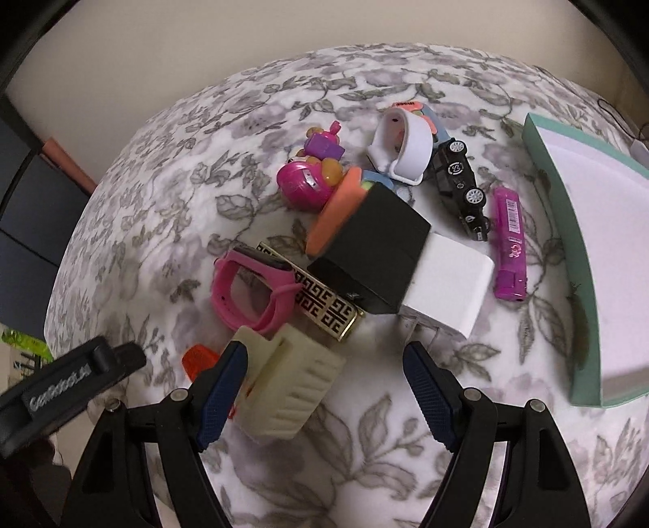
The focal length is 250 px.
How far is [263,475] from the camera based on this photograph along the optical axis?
0.369 feet

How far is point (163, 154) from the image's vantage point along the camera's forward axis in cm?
31.5

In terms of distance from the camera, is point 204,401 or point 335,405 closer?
point 204,401

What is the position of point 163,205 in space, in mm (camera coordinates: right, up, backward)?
(-188, 87, -240)

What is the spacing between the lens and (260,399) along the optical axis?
4.00 inches

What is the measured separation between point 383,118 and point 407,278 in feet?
0.417

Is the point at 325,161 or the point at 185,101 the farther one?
the point at 185,101

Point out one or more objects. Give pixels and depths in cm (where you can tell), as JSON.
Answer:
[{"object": "shallow mint-green box", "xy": [568, 227]}, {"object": "black box", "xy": [377, 252], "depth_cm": 10.4}, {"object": "grey floral cloth", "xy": [170, 171], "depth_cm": 26.9}, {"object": "pink toy", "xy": [304, 182], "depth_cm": 14.4}, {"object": "black toy car", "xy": [458, 182], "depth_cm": 12.0}, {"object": "gold-patterned case", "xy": [328, 300], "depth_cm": 12.9}]

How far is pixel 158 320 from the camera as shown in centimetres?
17.8

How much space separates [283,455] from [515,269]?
0.169m

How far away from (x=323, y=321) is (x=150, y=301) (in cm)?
17.0

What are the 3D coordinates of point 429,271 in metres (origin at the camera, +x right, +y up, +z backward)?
(0.050, 0.004, -0.110)

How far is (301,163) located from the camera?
146 mm

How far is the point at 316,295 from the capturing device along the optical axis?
0.132m

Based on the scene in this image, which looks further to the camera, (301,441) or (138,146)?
(138,146)

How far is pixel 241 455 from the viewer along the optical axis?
0.120 metres

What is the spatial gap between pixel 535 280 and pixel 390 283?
10.4cm

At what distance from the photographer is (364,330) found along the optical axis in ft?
0.439
